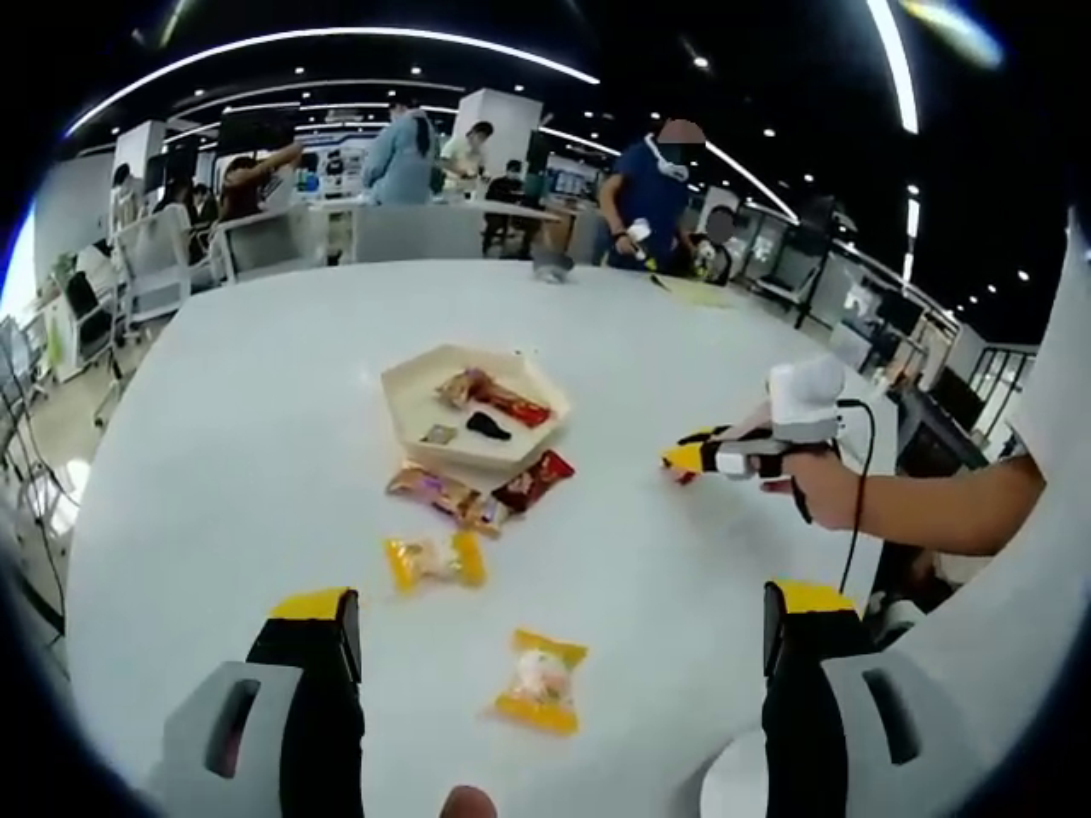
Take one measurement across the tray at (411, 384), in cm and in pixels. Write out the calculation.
Real size ≈ 20.5 cm
Opposite edges: (385, 398), (566, 416)
Size in the image = √((566 - 385)² + (416 - 398)²) = 182 px
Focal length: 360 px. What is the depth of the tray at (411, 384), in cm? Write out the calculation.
Distance from the camera = focal length · real size / size in the image = 360 · 20.5 / 182 = 40.5 cm
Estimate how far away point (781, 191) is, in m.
4.106
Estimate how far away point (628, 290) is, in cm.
106.2
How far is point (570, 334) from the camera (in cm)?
66.2
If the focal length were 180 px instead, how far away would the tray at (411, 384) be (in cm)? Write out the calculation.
Distance from the camera = focal length · real size / size in the image = 180 · 20.5 / 182 = 20.3 cm
